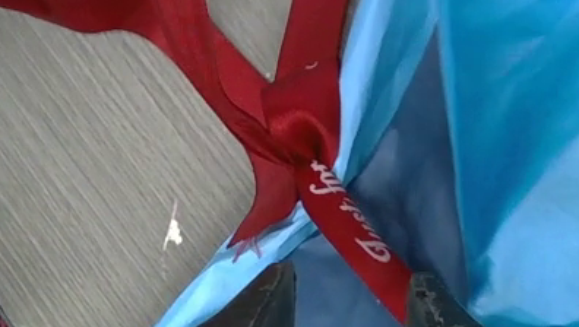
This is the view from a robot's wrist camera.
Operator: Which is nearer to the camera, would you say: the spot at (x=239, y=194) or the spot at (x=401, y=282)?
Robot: spot at (x=401, y=282)
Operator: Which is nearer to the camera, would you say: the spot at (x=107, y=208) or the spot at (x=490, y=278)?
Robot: spot at (x=490, y=278)
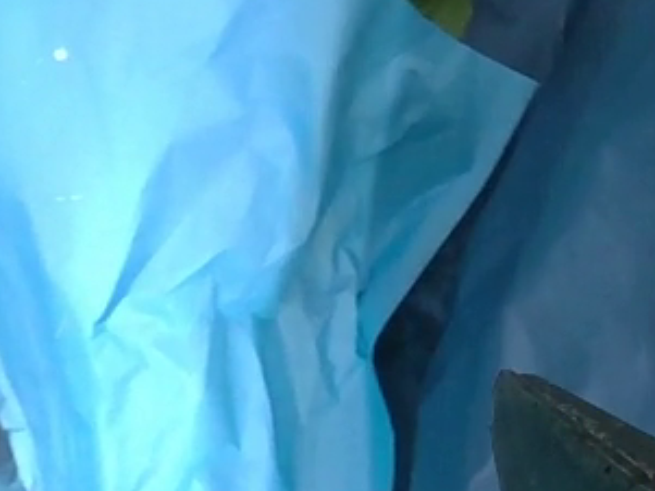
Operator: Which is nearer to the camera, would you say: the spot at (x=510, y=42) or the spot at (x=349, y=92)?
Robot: spot at (x=349, y=92)
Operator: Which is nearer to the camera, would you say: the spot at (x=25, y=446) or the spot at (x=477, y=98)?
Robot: spot at (x=25, y=446)
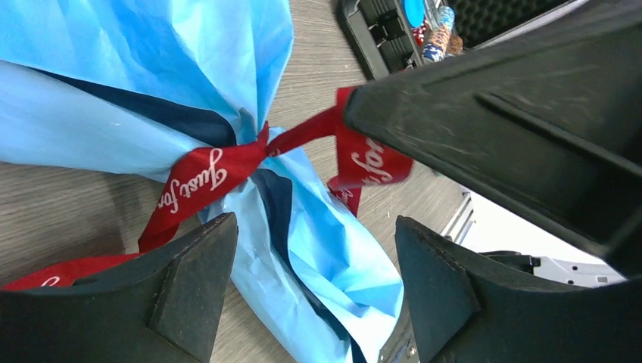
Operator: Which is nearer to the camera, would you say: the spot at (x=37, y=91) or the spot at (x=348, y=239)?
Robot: spot at (x=37, y=91)
